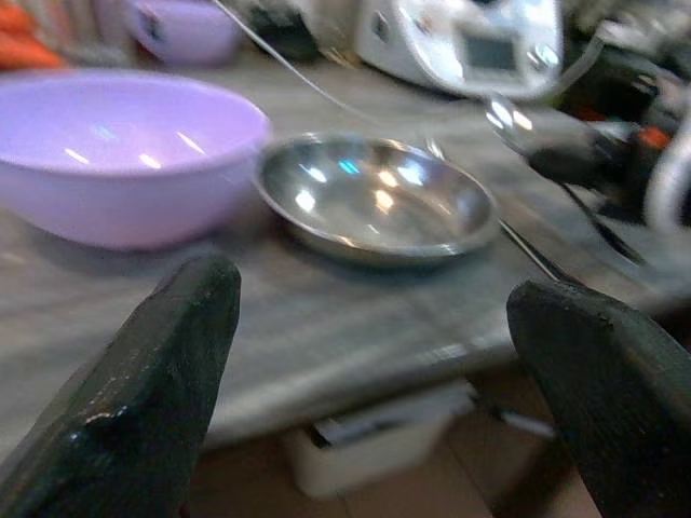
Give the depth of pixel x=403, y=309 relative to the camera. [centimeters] Approximately 22.0 centimeters.
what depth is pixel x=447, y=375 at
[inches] The depth is 8.2 inches.
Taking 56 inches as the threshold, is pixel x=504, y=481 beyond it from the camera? No.
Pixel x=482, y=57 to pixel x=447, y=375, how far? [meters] Looks like 0.534 meters.
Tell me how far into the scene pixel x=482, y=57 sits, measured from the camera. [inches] It's about 23.7 inches away.
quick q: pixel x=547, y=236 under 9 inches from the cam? No.
